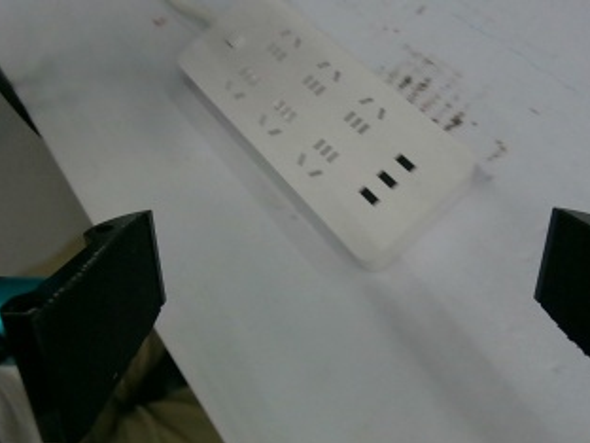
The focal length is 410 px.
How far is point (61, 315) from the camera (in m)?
0.064
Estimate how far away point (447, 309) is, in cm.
23.2
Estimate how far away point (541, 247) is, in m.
0.228
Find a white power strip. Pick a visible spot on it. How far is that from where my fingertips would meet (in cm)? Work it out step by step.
Where the fingertips would meet: pixel (340, 250), depth ≈ 11.2 cm
White power strip: pixel (371, 163), depth ≈ 23.8 cm
Ahead = object depth - fingertip depth = 23.8 - 11.2 = 12.6 cm
Right of the fingertips ≈ 2.8 cm
Down from the fingertips ≈ -4.3 cm
Total distance = √(ahead² + right² + down²) = √(12.6² + 2.8² + (-4.3)²) = 13.6 cm
